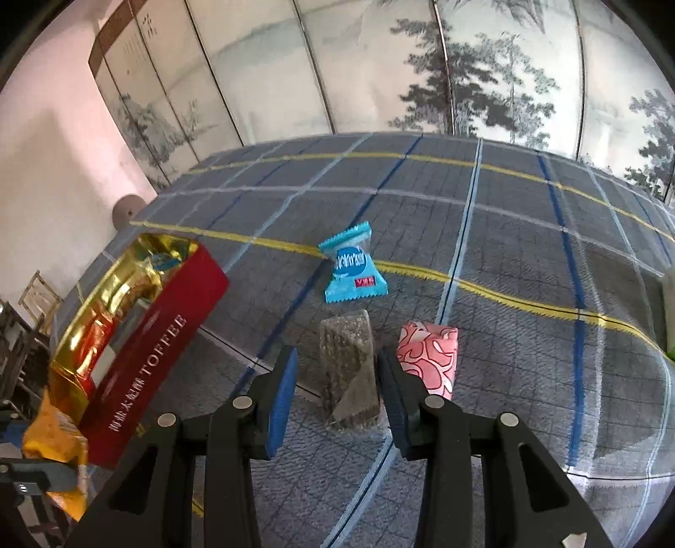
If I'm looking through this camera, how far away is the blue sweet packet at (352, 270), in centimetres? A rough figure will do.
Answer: approx. 18 centimetres
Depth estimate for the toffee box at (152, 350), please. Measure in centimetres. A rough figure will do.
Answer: approx. 16 centimetres
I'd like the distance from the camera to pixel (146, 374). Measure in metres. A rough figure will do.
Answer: approx. 0.16 metres
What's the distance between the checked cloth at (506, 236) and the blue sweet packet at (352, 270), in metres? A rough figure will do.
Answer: approx. 0.14 metres
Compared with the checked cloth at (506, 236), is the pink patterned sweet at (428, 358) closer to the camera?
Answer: yes
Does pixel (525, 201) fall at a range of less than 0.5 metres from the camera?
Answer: yes
